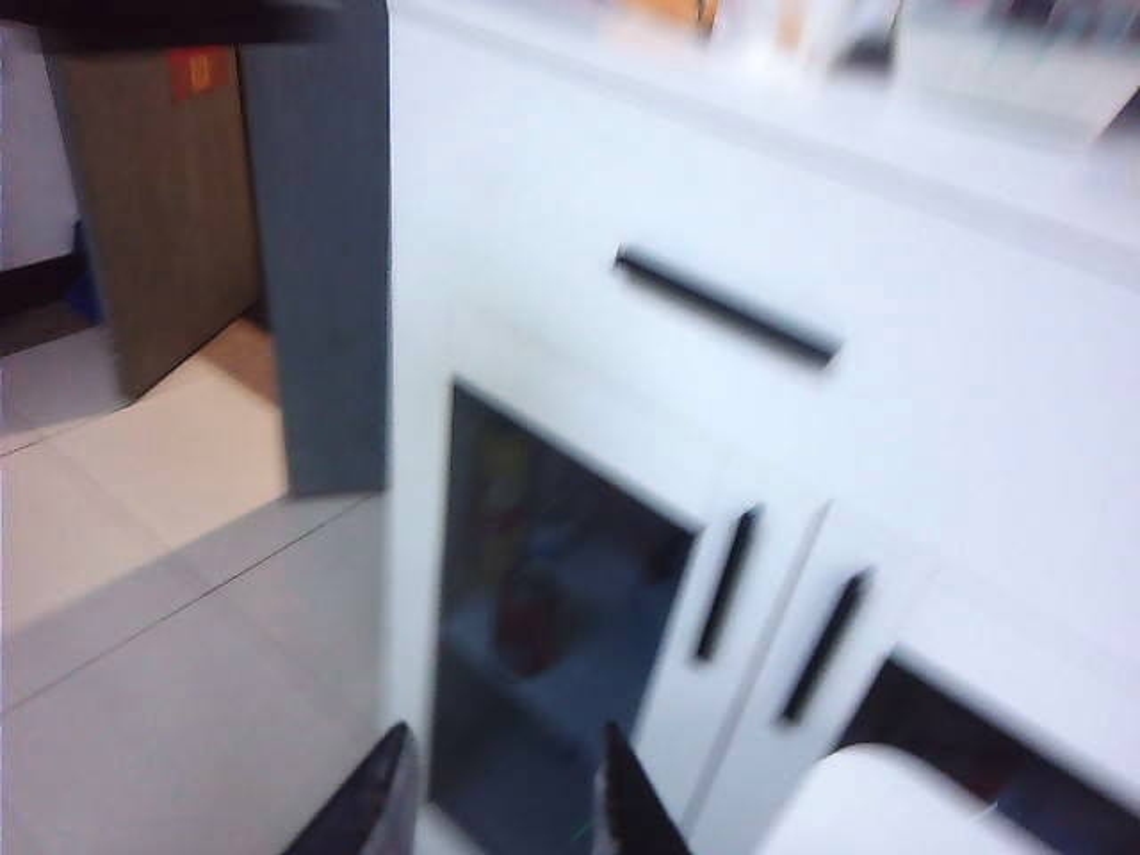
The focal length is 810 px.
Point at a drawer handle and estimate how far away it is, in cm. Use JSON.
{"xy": [809, 346], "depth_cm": 44.7}
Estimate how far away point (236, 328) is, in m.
2.265
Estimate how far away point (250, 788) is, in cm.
123.0
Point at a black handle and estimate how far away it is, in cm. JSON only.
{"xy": [852, 595], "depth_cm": 49.5}
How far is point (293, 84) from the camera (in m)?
1.230
